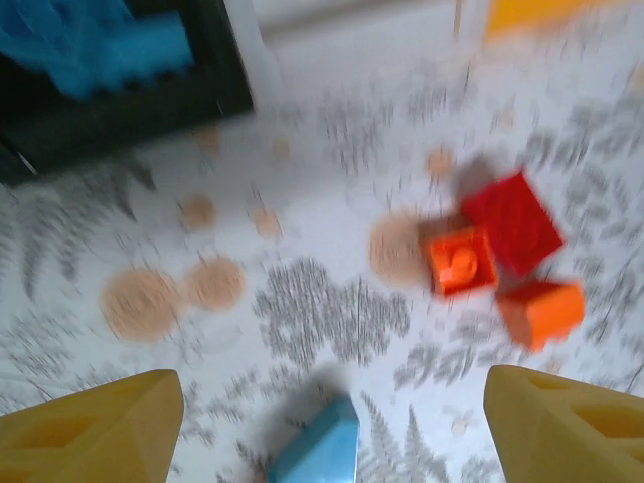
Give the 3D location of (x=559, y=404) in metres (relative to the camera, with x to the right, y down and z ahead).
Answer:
(0.042, 0.029, 0.070)

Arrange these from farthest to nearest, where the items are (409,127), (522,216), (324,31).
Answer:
(409,127), (522,216), (324,31)

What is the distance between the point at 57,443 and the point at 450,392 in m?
0.197

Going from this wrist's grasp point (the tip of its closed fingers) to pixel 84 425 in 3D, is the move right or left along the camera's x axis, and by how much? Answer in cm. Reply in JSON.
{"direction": "left", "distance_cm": 4.5}

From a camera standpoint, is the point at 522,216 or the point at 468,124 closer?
the point at 522,216

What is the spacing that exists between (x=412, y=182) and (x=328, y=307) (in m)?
0.085

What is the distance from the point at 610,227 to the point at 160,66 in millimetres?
263

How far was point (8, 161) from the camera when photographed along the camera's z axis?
0.555 feet

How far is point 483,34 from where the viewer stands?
0.641 ft

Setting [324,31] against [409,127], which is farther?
[409,127]

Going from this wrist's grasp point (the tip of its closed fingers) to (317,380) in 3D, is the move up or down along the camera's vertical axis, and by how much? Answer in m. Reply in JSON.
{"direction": "down", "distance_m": 0.042}

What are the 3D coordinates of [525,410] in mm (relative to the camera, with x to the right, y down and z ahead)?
(39, 33, 76)

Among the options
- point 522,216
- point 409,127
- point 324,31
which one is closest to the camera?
point 324,31

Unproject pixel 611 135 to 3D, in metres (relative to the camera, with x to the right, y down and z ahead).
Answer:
(0.172, -0.064, 0.233)

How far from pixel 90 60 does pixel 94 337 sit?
0.137 metres

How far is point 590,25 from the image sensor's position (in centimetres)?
23.5

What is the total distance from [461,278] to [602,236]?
98mm

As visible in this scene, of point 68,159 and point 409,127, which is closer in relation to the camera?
point 68,159

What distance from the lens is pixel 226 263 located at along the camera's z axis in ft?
0.701

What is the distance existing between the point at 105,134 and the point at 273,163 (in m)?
0.082

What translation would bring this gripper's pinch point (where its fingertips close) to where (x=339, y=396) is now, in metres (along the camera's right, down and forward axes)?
(0.006, 0.051, 0.122)

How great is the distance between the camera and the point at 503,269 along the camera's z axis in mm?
224

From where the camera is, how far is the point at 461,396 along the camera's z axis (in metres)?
0.221

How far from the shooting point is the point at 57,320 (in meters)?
0.206

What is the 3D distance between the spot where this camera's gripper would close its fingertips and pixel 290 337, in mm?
124

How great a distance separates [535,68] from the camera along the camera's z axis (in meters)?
0.231

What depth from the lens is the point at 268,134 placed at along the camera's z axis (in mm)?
218
